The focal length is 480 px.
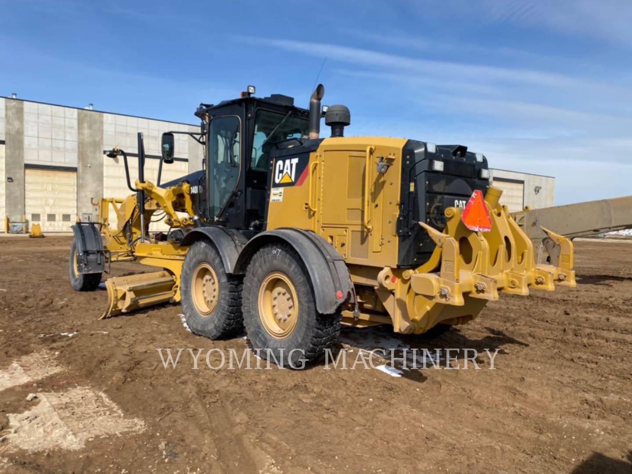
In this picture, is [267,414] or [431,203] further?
[431,203]

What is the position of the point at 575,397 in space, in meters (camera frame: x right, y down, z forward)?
(2.27, 1.40, 4.19)

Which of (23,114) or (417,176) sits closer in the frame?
(417,176)

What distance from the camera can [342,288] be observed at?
4367 millimetres

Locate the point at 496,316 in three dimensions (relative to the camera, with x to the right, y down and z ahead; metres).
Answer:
(2.78, 1.22, 7.37)

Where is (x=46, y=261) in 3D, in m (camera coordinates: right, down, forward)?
(-8.12, 0.75, 14.46)

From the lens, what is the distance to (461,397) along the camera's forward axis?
415 centimetres

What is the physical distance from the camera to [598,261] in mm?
16750

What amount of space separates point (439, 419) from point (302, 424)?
106cm

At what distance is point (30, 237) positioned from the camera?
974 inches

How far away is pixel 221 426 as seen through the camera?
3523mm

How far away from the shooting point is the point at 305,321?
14.9 ft

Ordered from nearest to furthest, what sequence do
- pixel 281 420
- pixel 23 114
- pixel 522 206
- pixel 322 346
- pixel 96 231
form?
pixel 281 420, pixel 322 346, pixel 96 231, pixel 23 114, pixel 522 206

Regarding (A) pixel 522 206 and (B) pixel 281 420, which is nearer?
(B) pixel 281 420

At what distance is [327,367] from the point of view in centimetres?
480

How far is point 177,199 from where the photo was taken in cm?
777

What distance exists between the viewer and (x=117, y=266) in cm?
1402

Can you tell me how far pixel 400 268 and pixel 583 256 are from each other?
56.5ft

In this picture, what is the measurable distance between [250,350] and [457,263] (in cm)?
255

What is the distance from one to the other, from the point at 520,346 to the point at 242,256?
11.5 ft

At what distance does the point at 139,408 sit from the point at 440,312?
2753 millimetres

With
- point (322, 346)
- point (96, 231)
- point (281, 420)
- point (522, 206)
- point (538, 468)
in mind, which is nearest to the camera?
point (538, 468)

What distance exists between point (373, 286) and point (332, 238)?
0.66 m
